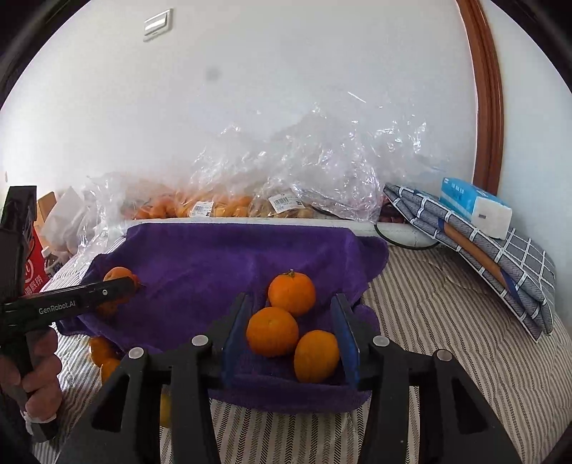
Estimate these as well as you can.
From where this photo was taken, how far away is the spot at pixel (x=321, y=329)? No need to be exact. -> 18 cm.
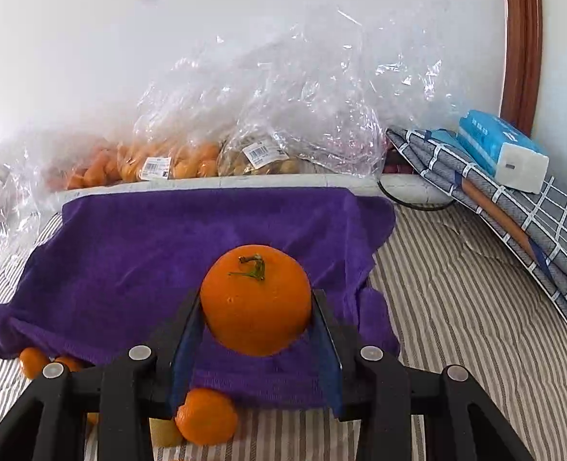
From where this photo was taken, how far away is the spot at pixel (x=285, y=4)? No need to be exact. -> 34 cm.
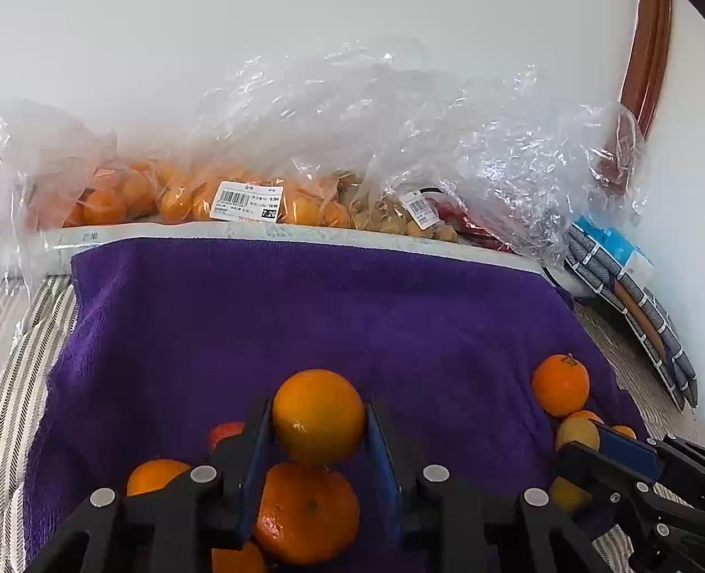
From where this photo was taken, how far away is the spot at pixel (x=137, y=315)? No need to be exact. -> 15 cm.
